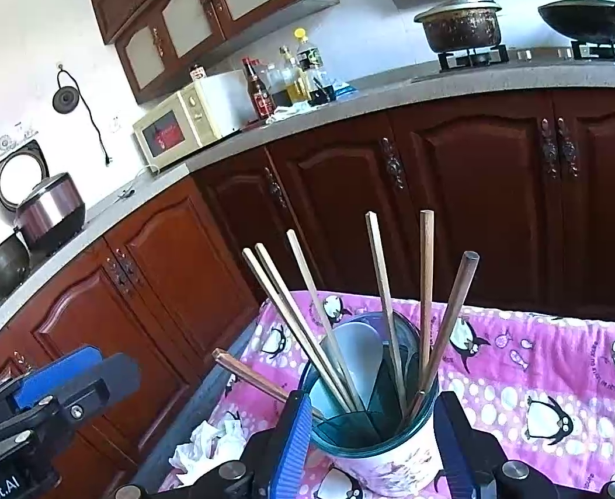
How far away does the surface at (99, 437) sit from the point where this was shot? Give it in centimeters. Number only.
93.0

Which is further off, the surface at (477, 424) or the surface at (104, 347)?
surface at (104, 347)

Less than 50 cm from the camera: is that where the surface at (473, 403) is? Answer yes or no.
yes

Distance of the surface at (396, 277) from the lens? Give it in centimeters. Number only.
112.3

checking depth order, the surface at (371, 6) or the surface at (590, 394) nearer the camera?
surface at (590, 394)

